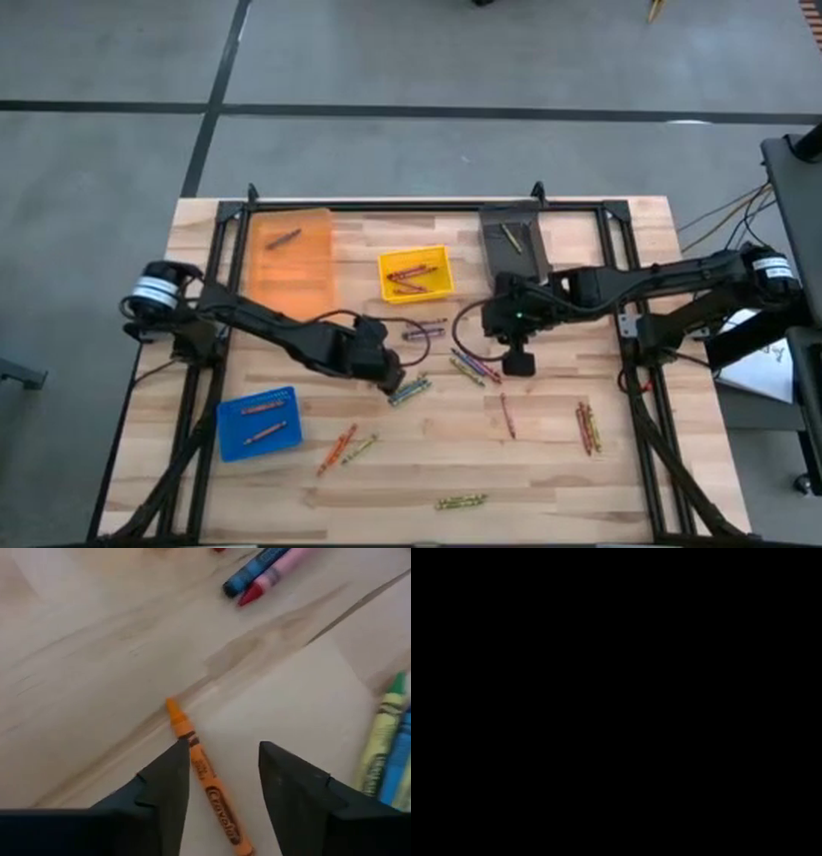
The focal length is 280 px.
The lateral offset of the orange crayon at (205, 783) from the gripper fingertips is 0.008 meters to the left.
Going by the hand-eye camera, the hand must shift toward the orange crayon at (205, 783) down.
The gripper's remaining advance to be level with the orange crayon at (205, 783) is 0.010 meters.
